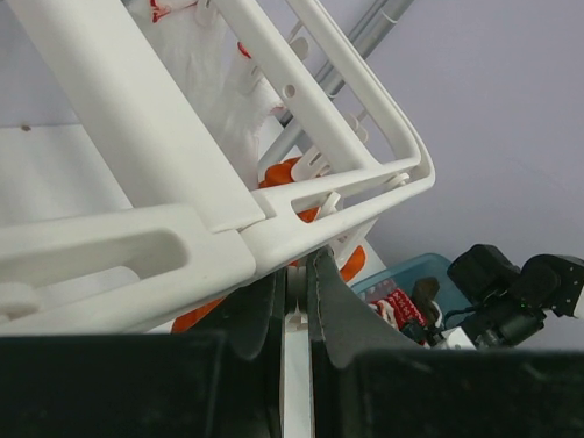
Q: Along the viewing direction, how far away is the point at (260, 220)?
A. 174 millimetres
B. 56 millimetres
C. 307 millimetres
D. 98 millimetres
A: D.
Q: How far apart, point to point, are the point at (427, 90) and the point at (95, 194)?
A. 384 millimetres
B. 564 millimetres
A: B.
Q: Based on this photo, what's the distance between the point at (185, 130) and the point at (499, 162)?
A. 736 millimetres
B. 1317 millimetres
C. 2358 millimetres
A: A.
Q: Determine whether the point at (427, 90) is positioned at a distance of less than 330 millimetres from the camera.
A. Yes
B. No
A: B.
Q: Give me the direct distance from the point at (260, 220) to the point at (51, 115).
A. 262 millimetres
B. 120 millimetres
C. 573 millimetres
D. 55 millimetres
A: C.
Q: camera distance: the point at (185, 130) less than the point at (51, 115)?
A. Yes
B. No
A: A.
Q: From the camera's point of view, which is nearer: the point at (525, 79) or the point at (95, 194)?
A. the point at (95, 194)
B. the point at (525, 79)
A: A.
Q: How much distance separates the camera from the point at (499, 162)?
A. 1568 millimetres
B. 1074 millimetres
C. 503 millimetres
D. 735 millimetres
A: D.
